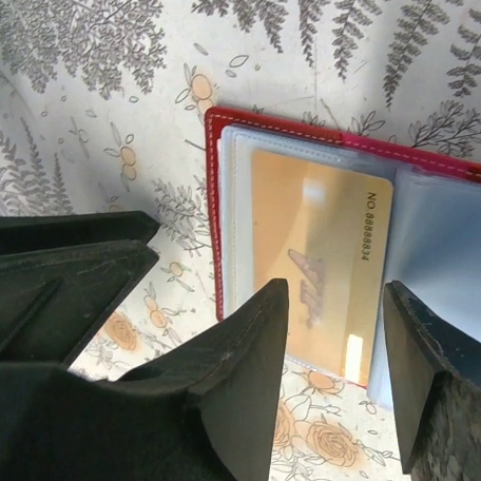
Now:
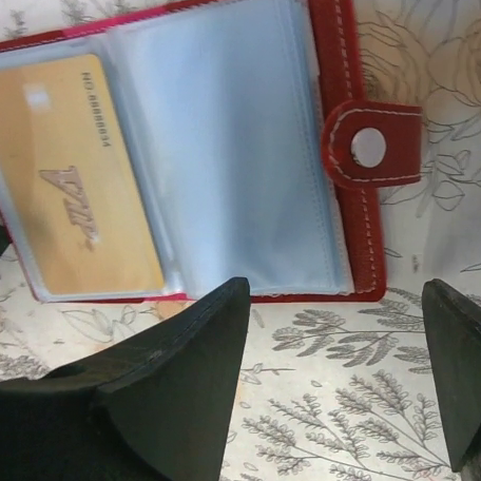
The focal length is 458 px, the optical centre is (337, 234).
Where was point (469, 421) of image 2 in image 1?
on the gripper
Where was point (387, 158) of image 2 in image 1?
out of view
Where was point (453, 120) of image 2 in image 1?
out of view
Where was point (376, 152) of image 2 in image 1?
out of view
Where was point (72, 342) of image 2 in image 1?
hidden
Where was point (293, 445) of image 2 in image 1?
out of view
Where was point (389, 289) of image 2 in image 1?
out of view
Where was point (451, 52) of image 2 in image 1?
out of view
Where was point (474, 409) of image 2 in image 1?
on the gripper
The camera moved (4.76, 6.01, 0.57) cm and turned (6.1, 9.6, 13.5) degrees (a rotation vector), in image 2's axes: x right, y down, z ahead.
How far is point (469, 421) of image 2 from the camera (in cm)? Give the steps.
Same point in image 1: it moves with the camera, so can't triangulate
Estimated depth ~ 9.7 cm
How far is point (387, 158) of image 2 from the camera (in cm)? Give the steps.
Same point in image 1: out of view, so can't triangulate
Estimated depth ~ 12.8 cm
